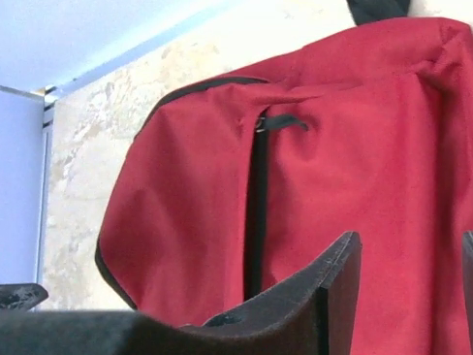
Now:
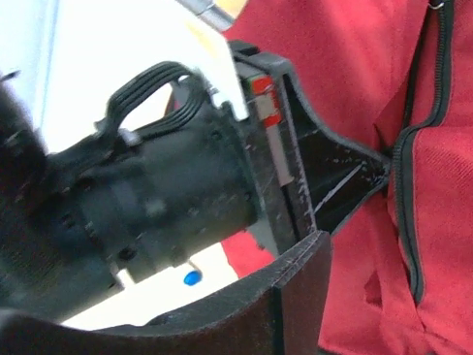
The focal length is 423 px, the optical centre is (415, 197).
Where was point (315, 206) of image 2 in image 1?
hidden
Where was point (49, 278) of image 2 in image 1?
moved
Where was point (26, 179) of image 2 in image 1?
moved
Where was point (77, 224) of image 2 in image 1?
moved
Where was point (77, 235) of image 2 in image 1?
moved
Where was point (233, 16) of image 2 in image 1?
moved
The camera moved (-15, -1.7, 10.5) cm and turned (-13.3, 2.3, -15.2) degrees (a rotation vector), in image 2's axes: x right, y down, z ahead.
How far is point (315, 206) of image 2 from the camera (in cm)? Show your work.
In image 1: hidden, so can't triangulate
Depth by eye ≈ 22.0 cm
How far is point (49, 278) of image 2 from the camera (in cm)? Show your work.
In image 1: it moved, so can't triangulate
Depth by eye ≈ 13.9 cm
